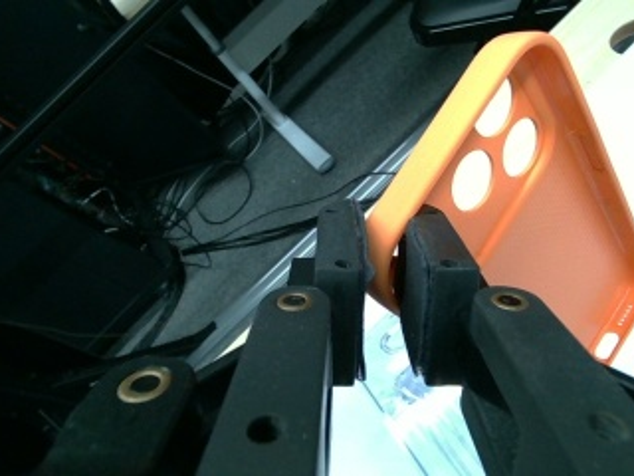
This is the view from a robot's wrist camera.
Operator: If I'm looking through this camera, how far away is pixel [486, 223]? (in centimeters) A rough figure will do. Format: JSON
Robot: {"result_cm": 15}
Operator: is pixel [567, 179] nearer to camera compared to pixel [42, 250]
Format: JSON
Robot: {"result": true}
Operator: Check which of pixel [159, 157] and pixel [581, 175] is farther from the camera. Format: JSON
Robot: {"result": "pixel [159, 157]"}
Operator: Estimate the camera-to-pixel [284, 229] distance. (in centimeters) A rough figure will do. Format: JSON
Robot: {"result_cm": 142}
